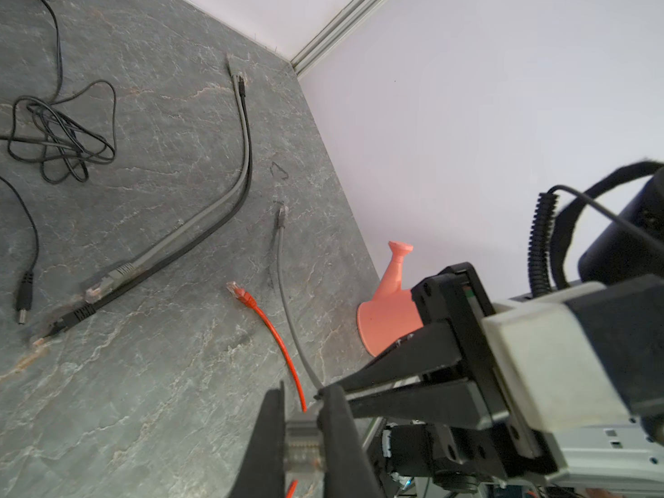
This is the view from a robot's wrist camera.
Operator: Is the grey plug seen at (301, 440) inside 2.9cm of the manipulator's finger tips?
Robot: yes
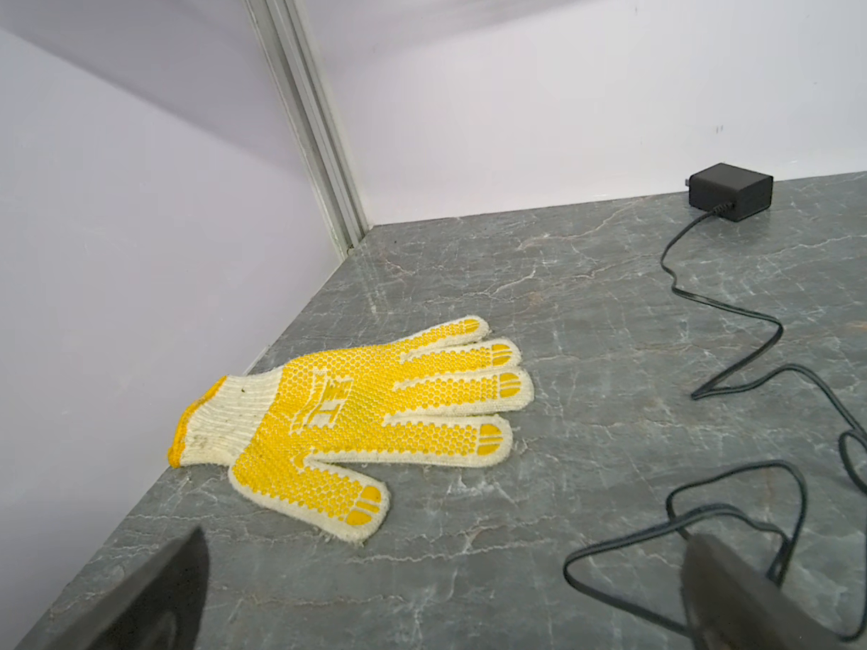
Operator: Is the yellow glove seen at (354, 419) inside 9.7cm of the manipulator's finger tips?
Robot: no
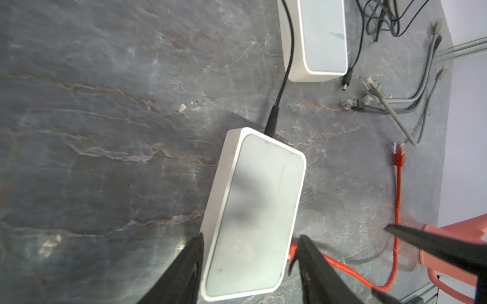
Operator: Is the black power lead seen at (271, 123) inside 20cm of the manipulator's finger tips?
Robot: yes
